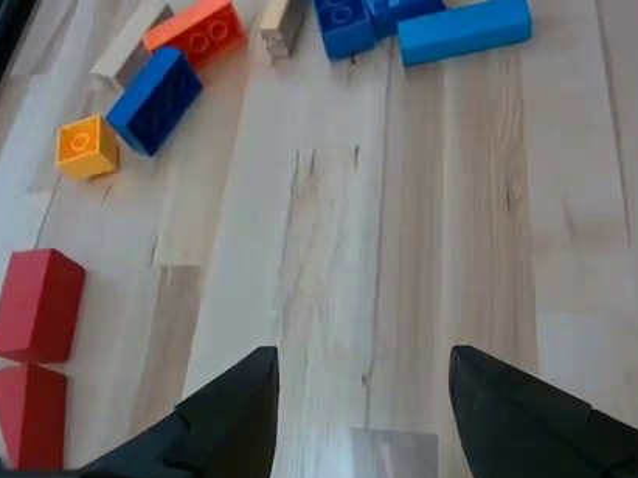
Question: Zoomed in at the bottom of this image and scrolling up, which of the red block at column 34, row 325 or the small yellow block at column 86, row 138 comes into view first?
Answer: the red block

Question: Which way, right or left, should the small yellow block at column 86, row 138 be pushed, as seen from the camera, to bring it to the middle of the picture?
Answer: right

